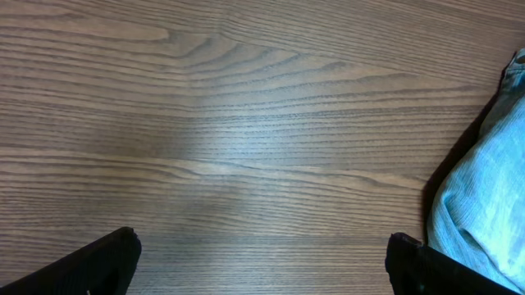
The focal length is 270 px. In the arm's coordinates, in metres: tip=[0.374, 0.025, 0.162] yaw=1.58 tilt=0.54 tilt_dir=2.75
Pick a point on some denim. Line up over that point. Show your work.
Denim: pixel (477, 221)
Where the gripper would land: (221, 188)
Offset right in the image ≈ 0.270 m
Offset up in the image ≈ -0.035 m
Image right, in the arm's axes = (cos(yaw), sin(yaw)) = (cos(1.58), sin(1.58)) = (-0.009, 1.000)
Image up, in the arm's axes = (-sin(yaw), cos(yaw)) = (-1.000, -0.009)
Move = offset right × image right + offset up × image up = 0.270 × (-0.009, 1.000) + (-0.035) × (-1.000, -0.009) = (0.033, 0.270) m
Goal = tip + move = (0.374, 0.025) + (0.033, 0.270) = (0.407, 0.295) m
Length of the move = √(0.033² + 0.270²) = 0.272 m
Lined up already (within 0.02 m)? 0.272 ≥ 0.02, so no
